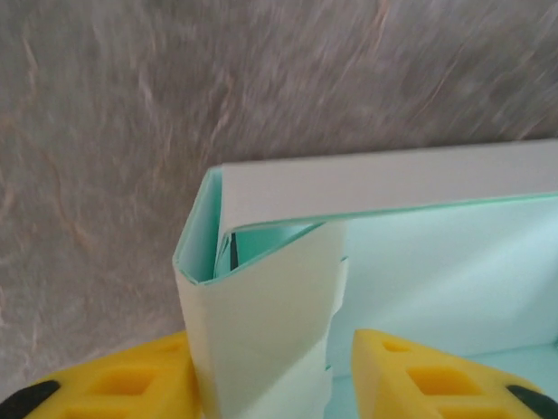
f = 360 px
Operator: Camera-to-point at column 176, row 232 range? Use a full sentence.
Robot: The point at column 176, row 232 sits 0.11 m from the camera.
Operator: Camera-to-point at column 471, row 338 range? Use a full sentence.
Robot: The point at column 471, row 338 sits 0.15 m from the camera.
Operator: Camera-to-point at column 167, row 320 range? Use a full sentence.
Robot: The point at column 167, row 320 sits 0.12 m from the camera.
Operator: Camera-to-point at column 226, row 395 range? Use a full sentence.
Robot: The point at column 226, row 395 sits 0.07 m from the camera.
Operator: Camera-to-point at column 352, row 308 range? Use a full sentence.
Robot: The point at column 352, row 308 sits 0.13 m from the camera.
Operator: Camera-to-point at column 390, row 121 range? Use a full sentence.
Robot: The point at column 390, row 121 sits 0.10 m from the camera.
